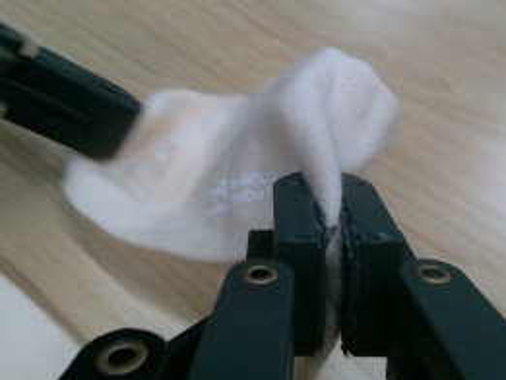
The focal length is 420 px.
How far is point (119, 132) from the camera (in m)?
0.156
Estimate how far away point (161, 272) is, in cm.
14.3
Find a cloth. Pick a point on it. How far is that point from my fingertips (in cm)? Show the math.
Where the fingertips would meet: at (319, 210), depth ≈ 11.2 cm
Cloth: at (179, 196), depth ≈ 15.6 cm
Ahead = object depth - fingertip depth = 15.6 - 11.2 = 4.4 cm
Right of the fingertips ≈ -4.8 cm
Down from the fingertips ≈ -0.2 cm
Distance = sqrt(ahead^2 + right^2 + down^2) = sqrt(4.4^2 + (-4.8)^2 + (-0.2)^2) = 6.5 cm
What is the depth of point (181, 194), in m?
0.156
